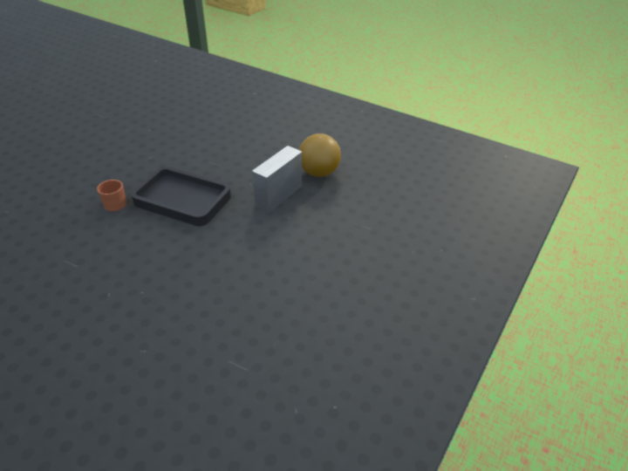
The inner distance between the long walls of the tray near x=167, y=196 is 7.3 centimetres.
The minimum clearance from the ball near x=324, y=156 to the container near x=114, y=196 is 26.3 centimetres.
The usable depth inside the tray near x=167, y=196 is 1.1 centimetres.
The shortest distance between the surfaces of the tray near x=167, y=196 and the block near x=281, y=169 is 4.2 centimetres.
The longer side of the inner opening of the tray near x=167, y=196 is 11.4 centimetres.
